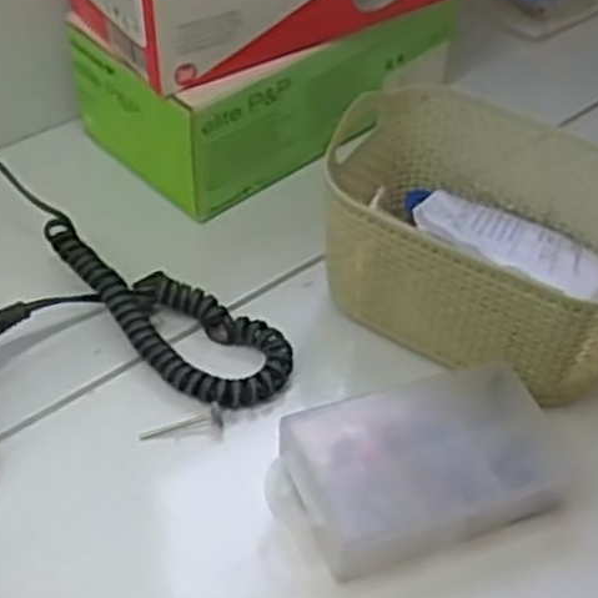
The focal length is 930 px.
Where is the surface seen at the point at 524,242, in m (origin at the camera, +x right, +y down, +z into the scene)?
(0.116, -0.028, 0.480)

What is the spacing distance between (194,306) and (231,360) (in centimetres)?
3.7

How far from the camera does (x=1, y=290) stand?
51.0 centimetres

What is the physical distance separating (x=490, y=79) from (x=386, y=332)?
326 millimetres

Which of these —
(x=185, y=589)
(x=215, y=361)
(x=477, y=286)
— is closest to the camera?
(x=185, y=589)

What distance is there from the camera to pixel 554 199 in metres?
0.513

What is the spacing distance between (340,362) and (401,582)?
124mm

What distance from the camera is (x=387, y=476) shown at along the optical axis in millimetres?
395

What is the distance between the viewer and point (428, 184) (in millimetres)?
541

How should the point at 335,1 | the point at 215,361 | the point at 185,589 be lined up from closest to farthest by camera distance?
the point at 185,589, the point at 215,361, the point at 335,1

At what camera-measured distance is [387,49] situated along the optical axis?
1.918 ft

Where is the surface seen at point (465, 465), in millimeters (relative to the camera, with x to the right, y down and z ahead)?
(73, 73, 399)

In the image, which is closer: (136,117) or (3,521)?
(3,521)

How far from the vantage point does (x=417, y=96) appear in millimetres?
511

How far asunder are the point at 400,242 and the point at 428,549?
0.140 m

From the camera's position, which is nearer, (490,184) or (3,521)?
(3,521)

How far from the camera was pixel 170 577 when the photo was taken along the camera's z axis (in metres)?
0.385

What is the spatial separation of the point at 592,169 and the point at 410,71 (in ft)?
0.539

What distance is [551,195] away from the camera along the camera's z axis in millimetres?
513

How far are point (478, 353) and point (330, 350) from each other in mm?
76

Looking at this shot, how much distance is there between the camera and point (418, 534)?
0.388 m

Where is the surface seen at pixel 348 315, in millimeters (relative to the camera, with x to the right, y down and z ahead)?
(26, 9, 492)

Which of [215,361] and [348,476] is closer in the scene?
[348,476]
